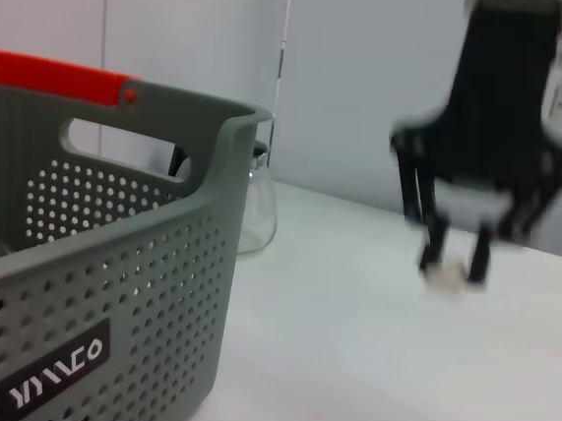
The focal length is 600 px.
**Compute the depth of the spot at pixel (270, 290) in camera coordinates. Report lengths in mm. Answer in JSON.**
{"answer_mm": 554}

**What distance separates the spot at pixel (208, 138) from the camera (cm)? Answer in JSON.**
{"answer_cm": 39}

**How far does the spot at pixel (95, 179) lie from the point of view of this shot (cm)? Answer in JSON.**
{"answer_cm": 44}

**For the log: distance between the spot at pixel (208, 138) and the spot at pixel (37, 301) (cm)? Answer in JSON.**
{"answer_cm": 20}

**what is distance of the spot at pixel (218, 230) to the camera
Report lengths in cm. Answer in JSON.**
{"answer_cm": 33}

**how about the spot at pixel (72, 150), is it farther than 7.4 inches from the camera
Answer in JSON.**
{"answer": true}

